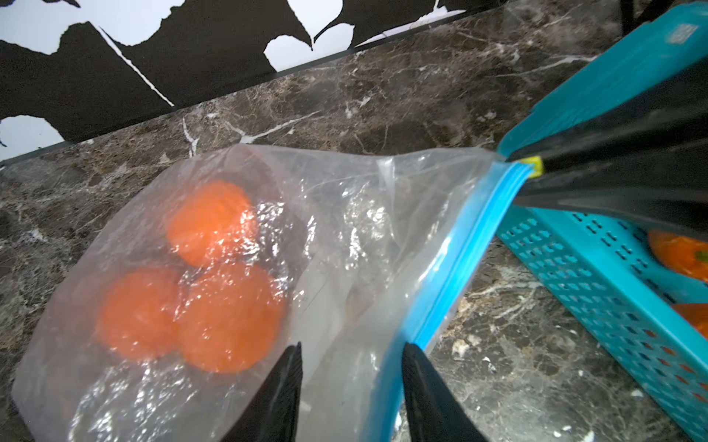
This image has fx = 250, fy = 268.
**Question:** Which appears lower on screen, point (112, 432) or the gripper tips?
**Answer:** point (112, 432)

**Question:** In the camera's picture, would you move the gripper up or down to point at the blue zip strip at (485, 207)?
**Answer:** up

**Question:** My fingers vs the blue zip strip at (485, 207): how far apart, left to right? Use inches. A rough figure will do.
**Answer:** 2 in to the right

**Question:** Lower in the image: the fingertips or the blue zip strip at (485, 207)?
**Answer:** the fingertips

